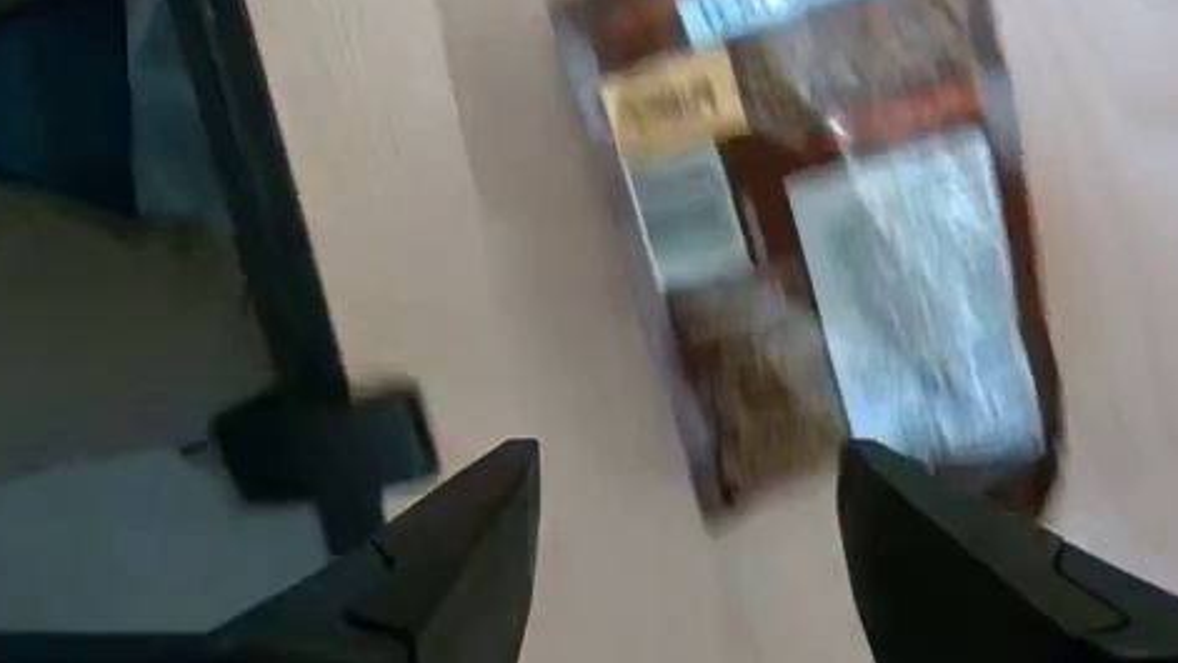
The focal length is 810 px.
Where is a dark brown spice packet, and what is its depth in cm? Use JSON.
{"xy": [834, 251], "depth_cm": 14.8}
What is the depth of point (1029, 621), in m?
0.064
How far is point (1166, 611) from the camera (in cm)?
6.2
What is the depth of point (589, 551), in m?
0.195
